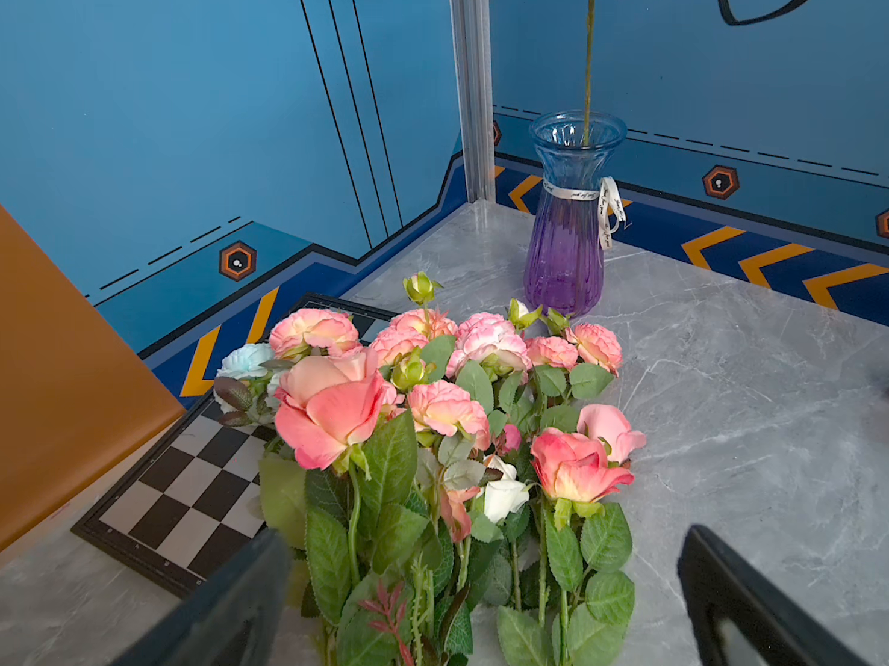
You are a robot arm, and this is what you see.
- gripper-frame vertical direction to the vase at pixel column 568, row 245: down
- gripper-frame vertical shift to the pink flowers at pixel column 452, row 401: down by 9.5 centimetres
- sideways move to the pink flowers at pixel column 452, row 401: left by 2.5 centimetres
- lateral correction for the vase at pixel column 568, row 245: right
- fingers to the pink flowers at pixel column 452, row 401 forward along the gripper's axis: 17.5 centimetres
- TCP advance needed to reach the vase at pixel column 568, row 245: 40.0 centimetres
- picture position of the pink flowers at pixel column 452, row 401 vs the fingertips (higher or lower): higher
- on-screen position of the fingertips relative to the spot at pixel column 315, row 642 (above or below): above
